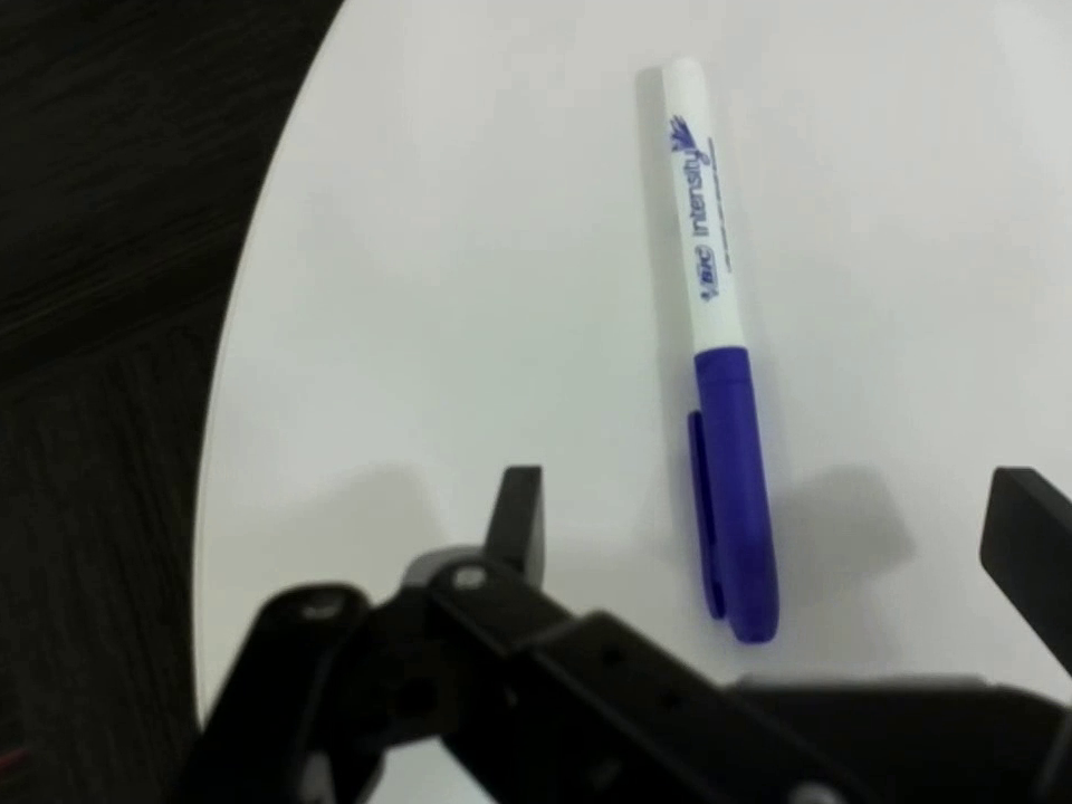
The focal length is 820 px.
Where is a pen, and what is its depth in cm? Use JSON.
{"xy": [727, 465], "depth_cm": 17.9}
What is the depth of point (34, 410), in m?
1.003
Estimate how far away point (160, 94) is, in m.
1.049
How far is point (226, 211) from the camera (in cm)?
101.3
